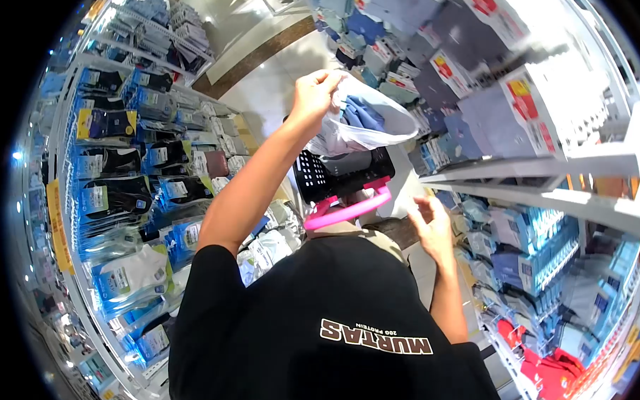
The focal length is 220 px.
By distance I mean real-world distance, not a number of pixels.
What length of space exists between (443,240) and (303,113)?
33.4 cm

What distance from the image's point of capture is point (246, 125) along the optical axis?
168.0cm

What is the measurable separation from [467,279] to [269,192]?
1.710 m

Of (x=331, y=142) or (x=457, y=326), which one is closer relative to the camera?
(x=457, y=326)

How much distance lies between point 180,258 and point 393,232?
1.212 meters

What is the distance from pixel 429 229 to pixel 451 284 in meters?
0.122

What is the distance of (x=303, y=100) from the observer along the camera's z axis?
0.299 metres

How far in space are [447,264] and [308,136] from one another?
343 millimetres

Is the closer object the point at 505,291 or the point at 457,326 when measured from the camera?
the point at 457,326

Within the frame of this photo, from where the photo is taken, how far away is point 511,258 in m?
0.413

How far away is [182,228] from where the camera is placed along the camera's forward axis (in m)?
0.528

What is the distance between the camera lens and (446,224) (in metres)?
0.373

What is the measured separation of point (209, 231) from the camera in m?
0.290

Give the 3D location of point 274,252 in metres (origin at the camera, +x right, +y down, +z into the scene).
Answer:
(-0.191, 0.212, 0.858)

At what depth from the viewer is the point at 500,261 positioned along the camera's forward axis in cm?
45.6

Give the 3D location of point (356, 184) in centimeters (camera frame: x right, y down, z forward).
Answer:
(26.1, -11.2, 153.1)

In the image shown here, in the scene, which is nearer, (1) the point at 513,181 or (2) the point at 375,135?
(2) the point at 375,135

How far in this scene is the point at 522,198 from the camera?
15.23 inches

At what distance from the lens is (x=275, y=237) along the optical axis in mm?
899

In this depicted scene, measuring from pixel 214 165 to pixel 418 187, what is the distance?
4.212ft

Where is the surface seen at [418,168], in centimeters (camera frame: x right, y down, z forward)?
(50.2, -16.9, 102.5)
